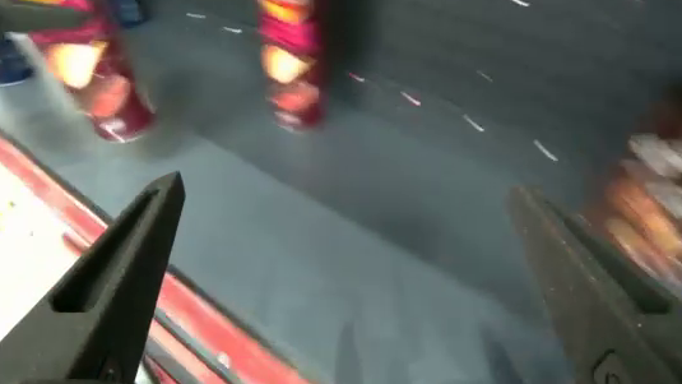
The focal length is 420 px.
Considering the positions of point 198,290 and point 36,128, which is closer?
point 198,290

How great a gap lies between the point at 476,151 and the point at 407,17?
157 millimetres

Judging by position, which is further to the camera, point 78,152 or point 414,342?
point 78,152

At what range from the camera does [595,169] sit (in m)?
0.44

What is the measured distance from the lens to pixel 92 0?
32.1cm

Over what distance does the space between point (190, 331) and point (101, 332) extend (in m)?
0.32

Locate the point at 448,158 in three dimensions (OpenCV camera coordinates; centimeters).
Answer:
(11.3, -3.5, 45.6)

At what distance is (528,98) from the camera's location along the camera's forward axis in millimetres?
432

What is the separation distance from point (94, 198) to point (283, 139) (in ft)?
0.68

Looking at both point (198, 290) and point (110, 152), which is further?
point (110, 152)

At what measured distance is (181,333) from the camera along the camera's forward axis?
0.37 metres

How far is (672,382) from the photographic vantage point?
68mm

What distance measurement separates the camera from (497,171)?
0.45 meters

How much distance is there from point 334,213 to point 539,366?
211 mm

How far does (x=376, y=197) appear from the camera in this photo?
42.5 cm

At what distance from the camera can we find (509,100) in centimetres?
44.2

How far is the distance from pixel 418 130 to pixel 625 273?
402 mm

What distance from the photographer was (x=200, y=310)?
0.34 metres

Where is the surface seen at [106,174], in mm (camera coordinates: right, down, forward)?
(-254, -19, 442)

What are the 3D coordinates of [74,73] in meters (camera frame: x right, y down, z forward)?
(-0.229, -0.102, 0.350)

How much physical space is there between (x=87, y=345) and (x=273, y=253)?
316 millimetres
